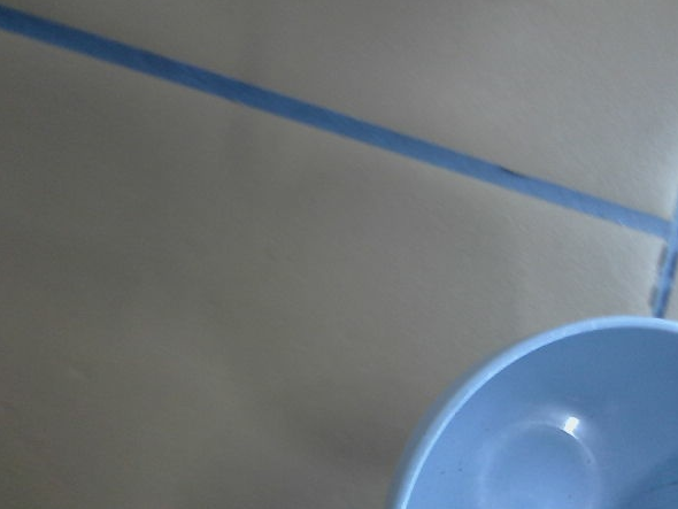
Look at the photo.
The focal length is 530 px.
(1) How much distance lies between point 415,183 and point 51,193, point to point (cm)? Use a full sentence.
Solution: In the real scene, point 415,183 and point 51,193 are separated by 16 centimetres, point to point.
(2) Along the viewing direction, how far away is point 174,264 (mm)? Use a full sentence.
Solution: The distance from the camera to point 174,264 is 237 millimetres.
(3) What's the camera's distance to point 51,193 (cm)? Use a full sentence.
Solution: Along the camera's viewing axis, point 51,193 is 23 centimetres out.
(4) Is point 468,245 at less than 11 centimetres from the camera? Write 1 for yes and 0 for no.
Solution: 0
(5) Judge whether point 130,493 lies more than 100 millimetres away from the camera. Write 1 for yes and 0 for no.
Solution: 1
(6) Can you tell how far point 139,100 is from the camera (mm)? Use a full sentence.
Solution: Point 139,100 has a depth from the camera of 234 millimetres.
